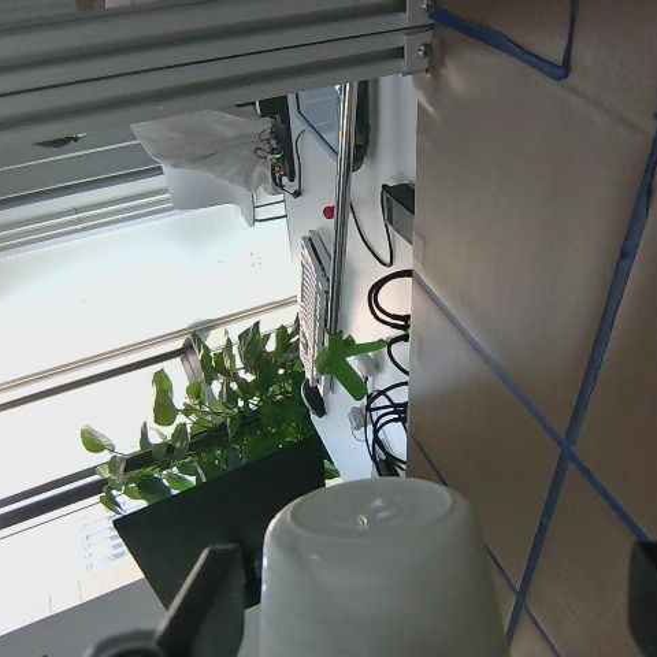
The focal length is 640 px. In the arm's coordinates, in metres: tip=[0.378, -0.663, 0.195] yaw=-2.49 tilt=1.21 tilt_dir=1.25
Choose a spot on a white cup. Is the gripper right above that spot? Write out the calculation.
White cup: at (377, 571)
Going straight down, the gripper lands at: (431, 557)
Gap right in the picture ~ -0.001 m
Gap up in the picture ~ 0.004 m
Picture right, in the arm's axes = (cos(yaw), sin(yaw)) = (cos(-2.49), sin(-2.49)) = (-0.795, -0.606)
Picture up, in the arm's axes = (-sin(yaw), cos(yaw)) = (0.606, -0.795)
Move = gap right * picture right + gap up * picture up = -0.001 * (-0.795, -0.606) + 0.004 * (0.606, -0.795) = (0.003, -0.003) m
Target = tip + move = (0.378, -0.663) + (0.003, -0.003) = (0.381, -0.666) m
Distance to move = sqrt(0.003**2 + (-0.003)**2) = 0.004 m
Lined up (within 0.02 m)? 0.004 < 0.02, so yes
